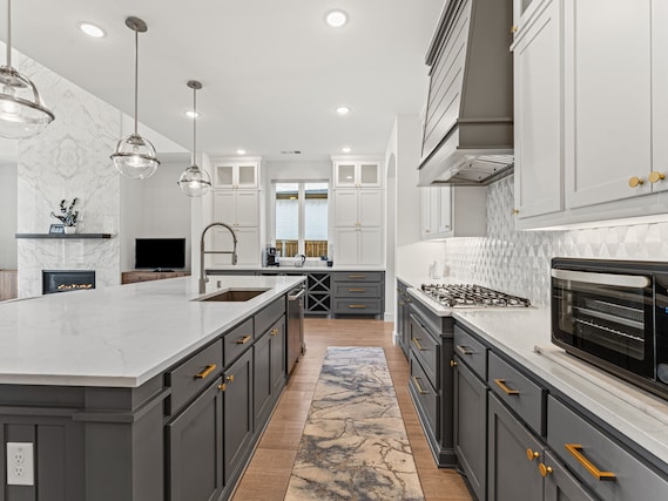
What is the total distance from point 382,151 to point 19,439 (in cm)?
602

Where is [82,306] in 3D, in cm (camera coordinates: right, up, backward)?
(-140, -31, -206)

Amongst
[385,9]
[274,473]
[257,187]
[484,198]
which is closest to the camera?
[274,473]

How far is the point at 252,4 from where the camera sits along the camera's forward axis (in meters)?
2.50

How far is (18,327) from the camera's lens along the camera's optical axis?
1488 mm

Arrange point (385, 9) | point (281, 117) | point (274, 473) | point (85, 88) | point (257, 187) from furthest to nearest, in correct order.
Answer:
1. point (257, 187)
2. point (281, 117)
3. point (85, 88)
4. point (385, 9)
5. point (274, 473)

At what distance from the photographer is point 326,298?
650 cm

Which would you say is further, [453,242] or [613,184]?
[453,242]

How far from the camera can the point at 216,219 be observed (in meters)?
6.90

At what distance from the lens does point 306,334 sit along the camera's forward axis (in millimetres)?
5249

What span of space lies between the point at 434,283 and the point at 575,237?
190cm

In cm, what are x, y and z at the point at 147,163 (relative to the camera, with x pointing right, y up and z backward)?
(-151, 70, -299)

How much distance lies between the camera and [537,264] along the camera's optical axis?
2187mm

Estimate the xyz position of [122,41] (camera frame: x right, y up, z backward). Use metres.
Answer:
(-1.70, 1.68, -2.97)

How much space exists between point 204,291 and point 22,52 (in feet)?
8.91

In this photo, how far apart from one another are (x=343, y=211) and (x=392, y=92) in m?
2.95

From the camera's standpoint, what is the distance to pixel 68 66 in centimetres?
338

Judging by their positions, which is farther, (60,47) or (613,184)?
(60,47)

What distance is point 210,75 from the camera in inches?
140

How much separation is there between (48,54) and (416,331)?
152 inches

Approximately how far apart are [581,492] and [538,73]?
147cm

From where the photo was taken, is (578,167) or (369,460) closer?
(578,167)

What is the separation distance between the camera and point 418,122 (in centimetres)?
453
